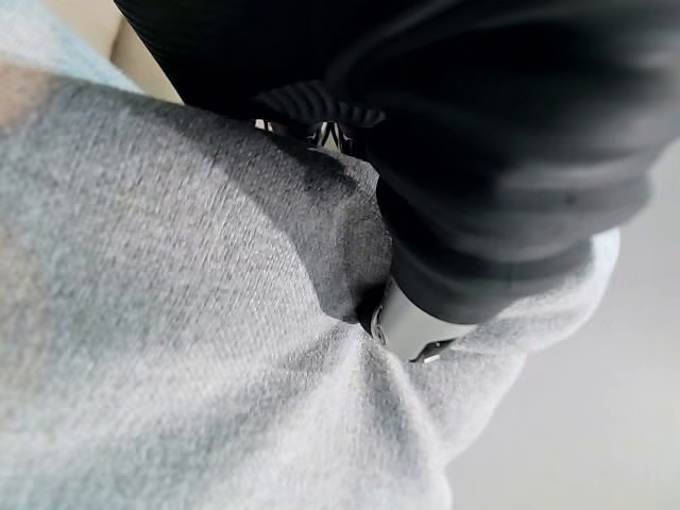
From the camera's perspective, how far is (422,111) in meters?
0.05

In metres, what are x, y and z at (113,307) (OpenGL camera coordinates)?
(-0.047, -0.007, -0.067)

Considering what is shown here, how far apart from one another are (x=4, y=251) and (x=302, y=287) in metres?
0.06

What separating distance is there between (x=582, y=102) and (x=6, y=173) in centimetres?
9.5

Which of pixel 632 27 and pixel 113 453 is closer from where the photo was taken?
pixel 632 27

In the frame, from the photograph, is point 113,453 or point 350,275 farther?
point 350,275

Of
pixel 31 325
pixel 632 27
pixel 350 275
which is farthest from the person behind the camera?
pixel 350 275

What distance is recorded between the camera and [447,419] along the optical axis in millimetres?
115

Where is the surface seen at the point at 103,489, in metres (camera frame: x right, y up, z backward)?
(-0.047, -0.042, -0.065)

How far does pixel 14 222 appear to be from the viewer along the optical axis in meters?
0.06

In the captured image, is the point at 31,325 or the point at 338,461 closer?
the point at 31,325

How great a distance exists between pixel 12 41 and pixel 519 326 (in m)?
0.17

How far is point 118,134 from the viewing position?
6.9 centimetres

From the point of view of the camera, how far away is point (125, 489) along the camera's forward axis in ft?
0.22

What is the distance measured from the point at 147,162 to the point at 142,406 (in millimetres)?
51

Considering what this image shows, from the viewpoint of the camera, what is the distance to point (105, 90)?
0.07 meters

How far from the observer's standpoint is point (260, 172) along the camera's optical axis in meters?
0.07

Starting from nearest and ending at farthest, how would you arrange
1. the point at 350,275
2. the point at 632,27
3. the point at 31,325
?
the point at 632,27 < the point at 31,325 < the point at 350,275

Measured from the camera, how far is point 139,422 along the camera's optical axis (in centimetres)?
7.0

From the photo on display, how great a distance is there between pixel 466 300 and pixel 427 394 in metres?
0.05

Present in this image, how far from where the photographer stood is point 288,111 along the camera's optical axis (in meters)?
0.08

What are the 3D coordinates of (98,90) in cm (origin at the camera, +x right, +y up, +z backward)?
(-5.1, 3.8, -6.8)

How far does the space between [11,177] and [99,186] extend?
1.4cm
